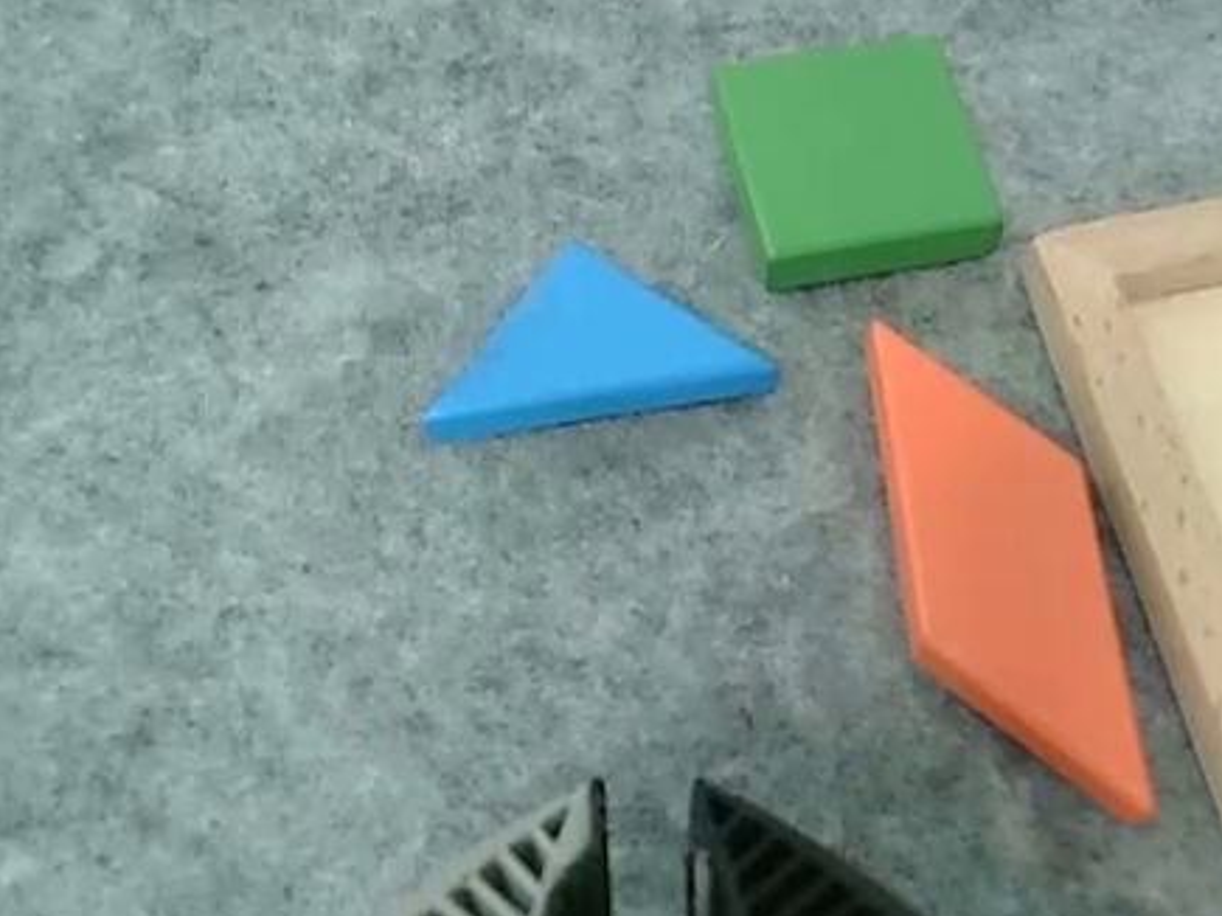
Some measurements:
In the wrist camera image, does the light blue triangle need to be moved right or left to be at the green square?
right
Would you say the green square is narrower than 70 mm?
Yep
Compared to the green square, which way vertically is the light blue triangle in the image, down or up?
down
